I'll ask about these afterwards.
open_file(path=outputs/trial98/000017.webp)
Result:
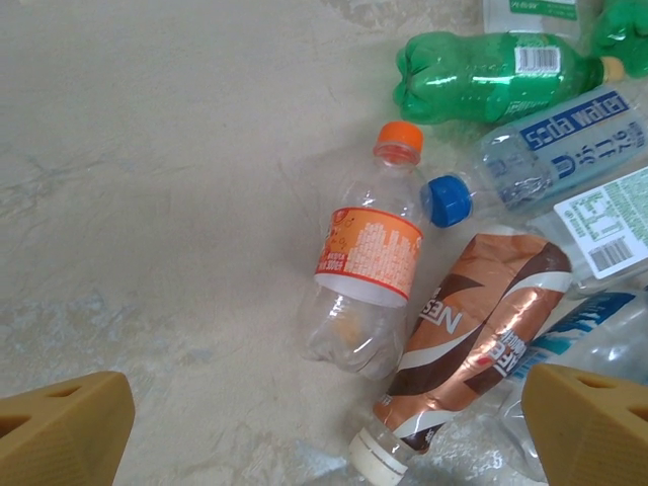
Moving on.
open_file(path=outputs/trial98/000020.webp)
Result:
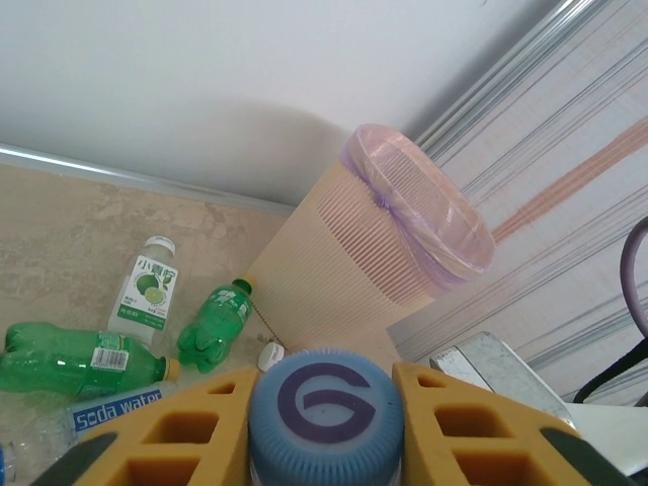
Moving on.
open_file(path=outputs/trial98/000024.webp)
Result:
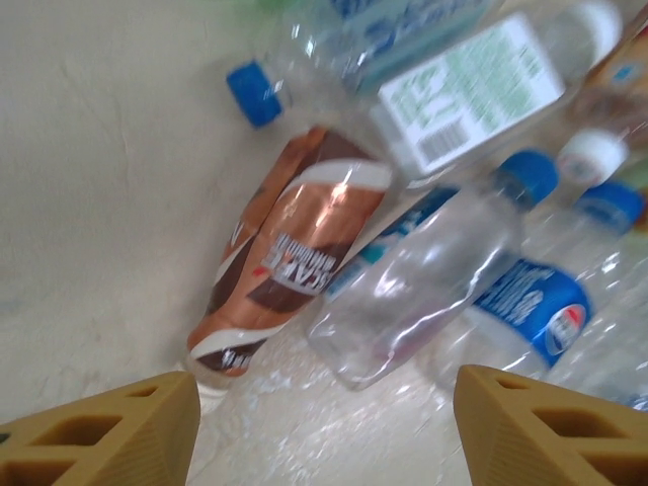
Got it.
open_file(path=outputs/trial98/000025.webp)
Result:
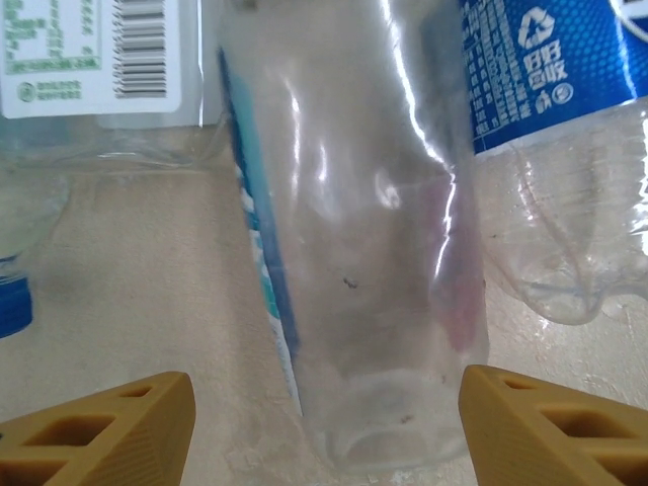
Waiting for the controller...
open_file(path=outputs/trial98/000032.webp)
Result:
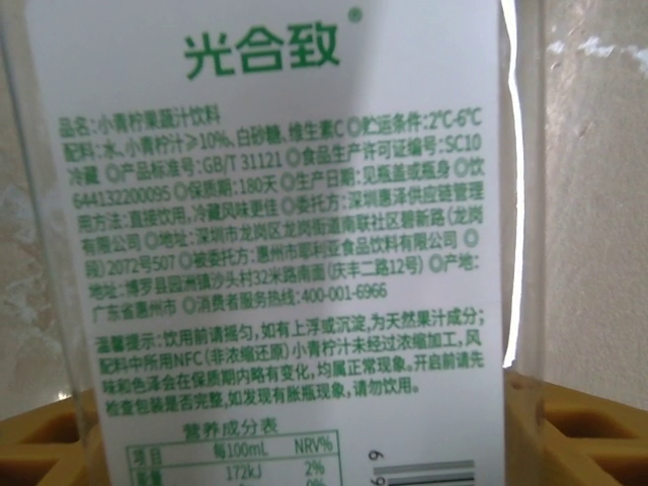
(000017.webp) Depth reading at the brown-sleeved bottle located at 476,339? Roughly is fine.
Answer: Along the camera's viewing axis, the brown-sleeved bottle located at 476,339 is 21 cm out.
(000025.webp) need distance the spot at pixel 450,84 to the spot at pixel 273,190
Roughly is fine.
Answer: The distance separating the spot at pixel 450,84 and the spot at pixel 273,190 is roughly 5 cm.
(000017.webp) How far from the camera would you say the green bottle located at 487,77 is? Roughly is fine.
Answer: The picture puts the green bottle located at 487,77 at a depth of 26 cm.
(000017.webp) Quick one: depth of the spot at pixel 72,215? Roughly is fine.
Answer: The camera is separated from the spot at pixel 72,215 by 27 cm.
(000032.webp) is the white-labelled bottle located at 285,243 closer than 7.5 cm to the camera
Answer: yes
